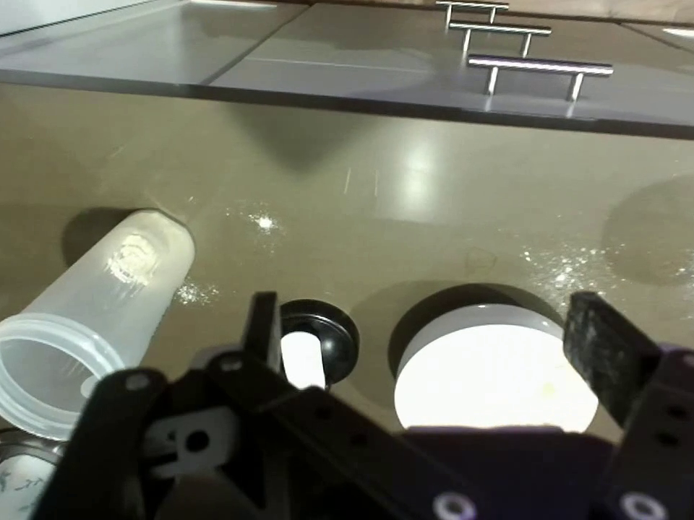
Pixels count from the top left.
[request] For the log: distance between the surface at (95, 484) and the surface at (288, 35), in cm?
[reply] 76.2 centimetres
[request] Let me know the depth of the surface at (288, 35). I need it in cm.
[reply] 75.3 centimetres
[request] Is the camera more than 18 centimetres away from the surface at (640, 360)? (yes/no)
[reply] no
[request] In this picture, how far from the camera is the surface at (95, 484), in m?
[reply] 0.080 metres
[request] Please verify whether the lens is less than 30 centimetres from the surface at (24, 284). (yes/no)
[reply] no
